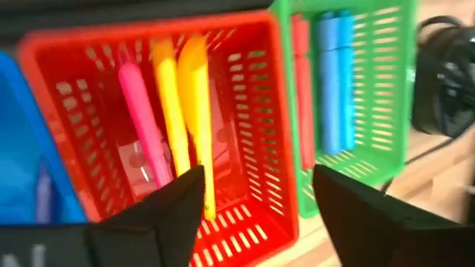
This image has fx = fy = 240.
Which way do we move the yellow marker near [194, 86] to line it up with the gripper, right or left in the photo?
right
Does the pink marker near [134, 90] lie to the right of the gripper in the frame?
nope
